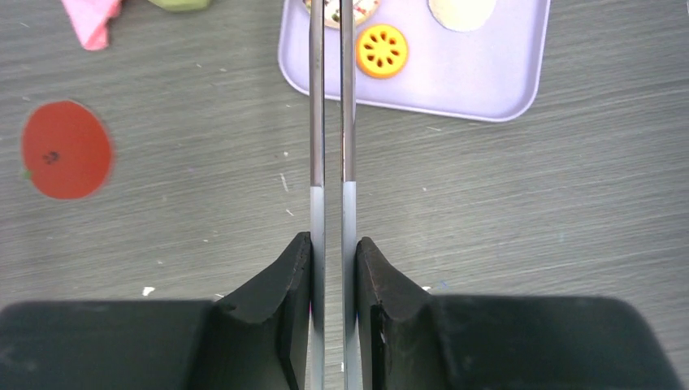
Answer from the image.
Q1. What distance separates the spot at (x=624, y=288) from the camera? Measure in inches. Leave out the unit.
A1. 12

Q2. The spot at (x=101, y=253) to the spot at (x=118, y=110), how far? Measure in inches. Leave out the unit.
A2. 5

Q3. Depth estimate for the spot at (x=410, y=37), please. Measure in inches. Leave out the unit.
A3. 12

Q4. How far away from the viewer does the spot at (x=169, y=143) sit? Measure in inches. Leave out the unit.
A4. 12

Q5. Estimate the camera's range to the spot at (x=373, y=103). Measure in inches. Leave out the unit.
A5. 12

